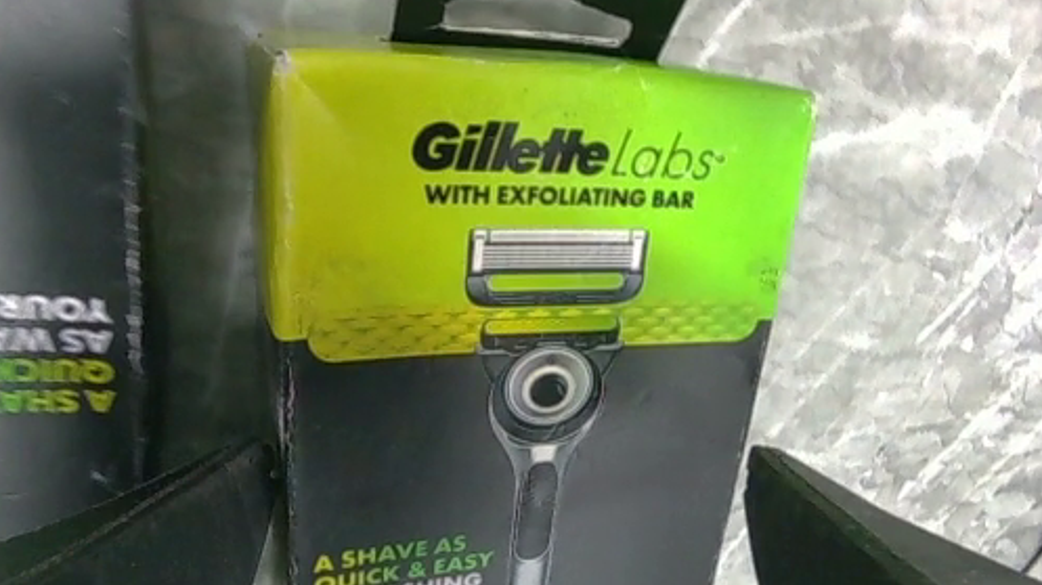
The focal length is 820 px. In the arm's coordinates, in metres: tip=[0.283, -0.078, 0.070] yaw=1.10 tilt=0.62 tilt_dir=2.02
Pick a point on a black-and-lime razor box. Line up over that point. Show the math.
Black-and-lime razor box: at (539, 485)
Spot straight below the gripper: (507, 461)
Offset right in the picture ≈ 0.003 m
Offset up in the picture ≈ -0.002 m
Picture right, in the arm's axes = (cos(yaw), sin(yaw)) = (cos(1.10), sin(1.10)) = (0.454, 0.891)
Picture up, in the arm's axes = (-sin(yaw), cos(yaw)) = (-0.891, 0.454)
Move = offset right · picture right + offset up · picture up = 0.003 · (0.454, 0.891) + (-0.002) · (-0.891, 0.454) = (0.003, 0.002) m
Goal = tip + move = (0.283, -0.078) + (0.003, 0.002) = (0.286, -0.076) m
Length of the move = √(0.003² + 0.002²) = 0.004 m
Lined up to begin with (within 0.02 m)? 0.004 < 0.02, so yes
